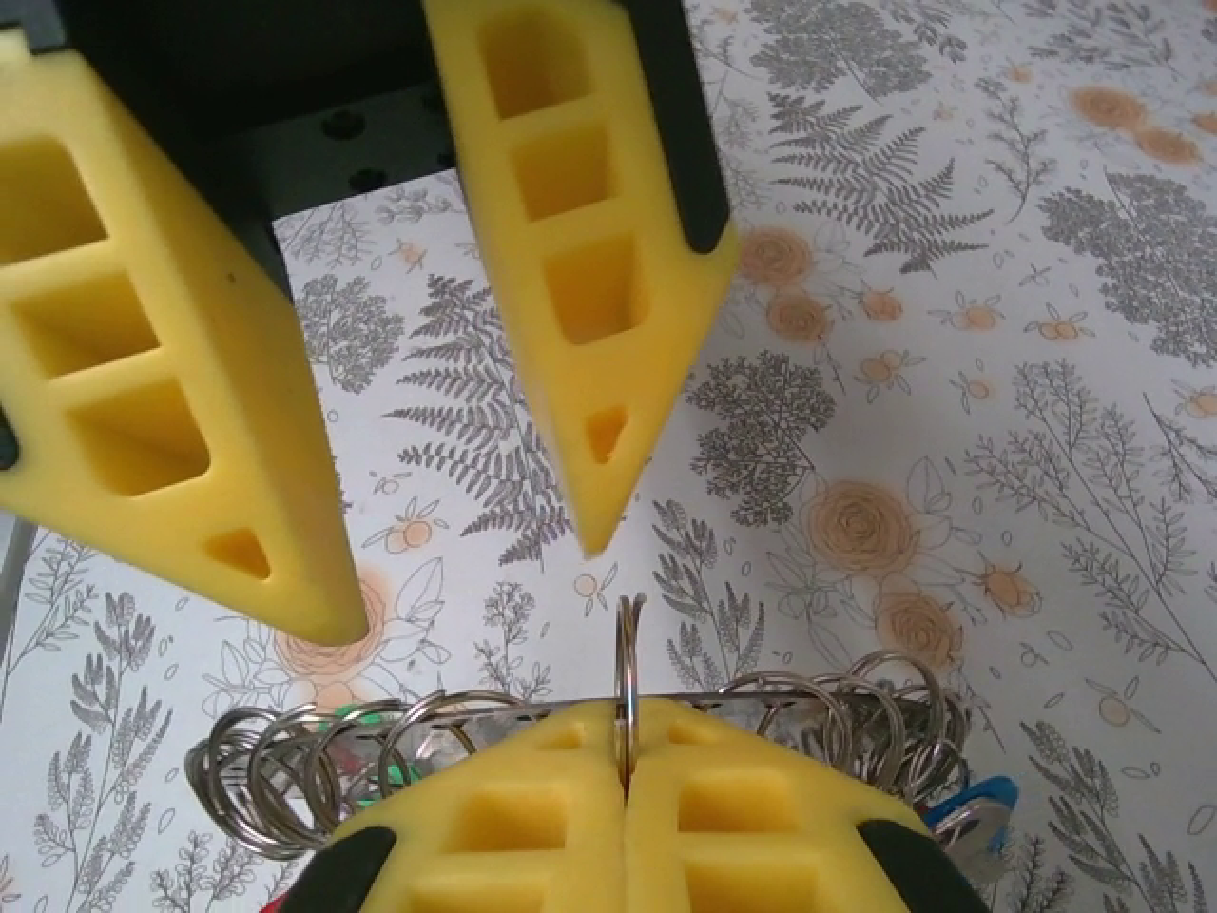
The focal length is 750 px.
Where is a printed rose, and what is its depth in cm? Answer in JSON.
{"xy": [860, 527], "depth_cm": 27.7}
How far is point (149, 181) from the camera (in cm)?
7.2
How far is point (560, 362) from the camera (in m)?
0.078
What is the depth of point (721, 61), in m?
0.450
